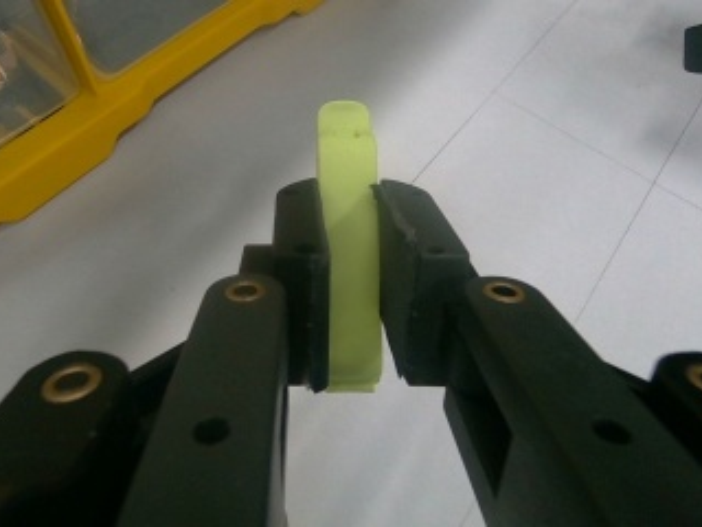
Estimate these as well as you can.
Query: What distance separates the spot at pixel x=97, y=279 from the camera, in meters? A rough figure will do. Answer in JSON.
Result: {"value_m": 0.19}
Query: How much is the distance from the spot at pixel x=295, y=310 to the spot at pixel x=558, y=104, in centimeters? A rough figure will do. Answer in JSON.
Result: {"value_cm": 24}
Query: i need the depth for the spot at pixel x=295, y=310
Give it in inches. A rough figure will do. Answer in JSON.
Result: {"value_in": 3}
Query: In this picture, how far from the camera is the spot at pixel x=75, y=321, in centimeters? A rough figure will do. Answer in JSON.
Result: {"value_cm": 18}
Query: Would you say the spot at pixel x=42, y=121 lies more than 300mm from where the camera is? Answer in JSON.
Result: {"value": false}
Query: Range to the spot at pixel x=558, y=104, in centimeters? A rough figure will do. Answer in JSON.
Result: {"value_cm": 27}
